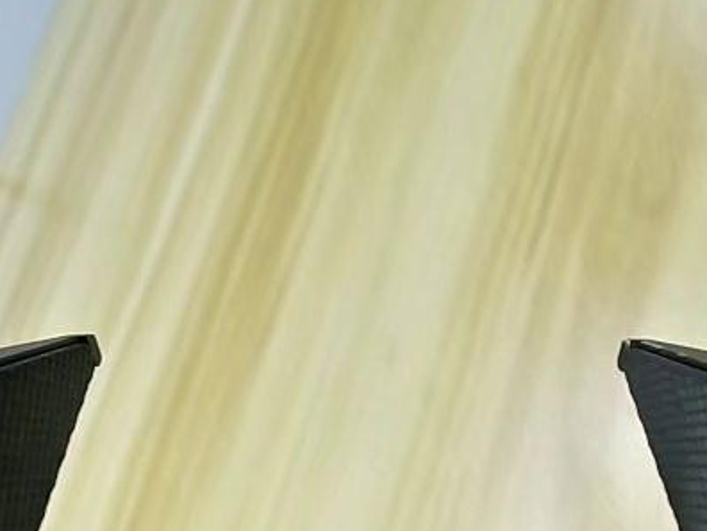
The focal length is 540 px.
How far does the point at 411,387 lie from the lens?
0.191 meters

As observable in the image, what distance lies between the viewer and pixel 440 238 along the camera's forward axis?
0.680 feet

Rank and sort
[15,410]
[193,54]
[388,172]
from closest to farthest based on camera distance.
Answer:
[15,410], [388,172], [193,54]

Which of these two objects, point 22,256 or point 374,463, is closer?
point 374,463

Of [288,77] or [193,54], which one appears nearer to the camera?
[288,77]

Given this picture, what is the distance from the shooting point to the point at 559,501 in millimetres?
145

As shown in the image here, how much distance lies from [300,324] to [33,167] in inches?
20.08

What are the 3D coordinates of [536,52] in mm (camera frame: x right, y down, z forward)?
(68, -78, 209)

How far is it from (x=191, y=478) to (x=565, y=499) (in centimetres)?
18.0

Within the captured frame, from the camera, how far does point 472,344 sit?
181mm

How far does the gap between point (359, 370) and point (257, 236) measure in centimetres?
11.0

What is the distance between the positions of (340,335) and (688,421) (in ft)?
0.523

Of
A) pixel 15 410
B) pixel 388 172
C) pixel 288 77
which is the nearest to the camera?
pixel 15 410

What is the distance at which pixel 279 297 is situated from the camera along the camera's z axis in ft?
0.852

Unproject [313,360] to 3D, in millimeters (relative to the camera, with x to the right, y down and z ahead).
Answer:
(-17, 41, 229)

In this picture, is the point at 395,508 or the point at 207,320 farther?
the point at 207,320

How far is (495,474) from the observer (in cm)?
15.9

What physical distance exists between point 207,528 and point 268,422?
56 mm

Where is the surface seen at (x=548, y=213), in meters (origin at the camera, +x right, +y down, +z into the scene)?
(0.065, -0.017, 0.180)

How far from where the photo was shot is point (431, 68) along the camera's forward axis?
0.245 m

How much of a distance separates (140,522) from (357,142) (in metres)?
0.218

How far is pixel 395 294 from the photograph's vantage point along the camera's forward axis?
0.212 metres

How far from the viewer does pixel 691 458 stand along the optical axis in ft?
0.240
